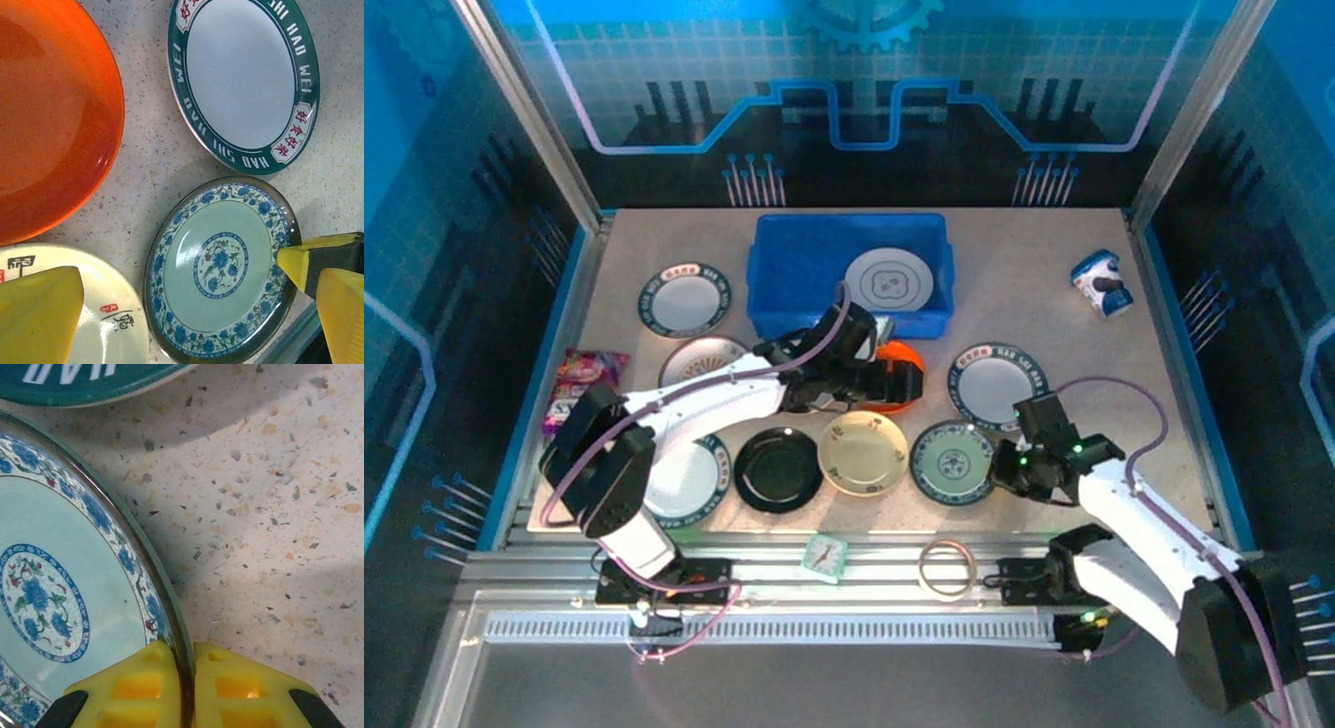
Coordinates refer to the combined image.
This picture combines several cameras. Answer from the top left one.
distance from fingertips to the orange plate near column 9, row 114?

0.14 m

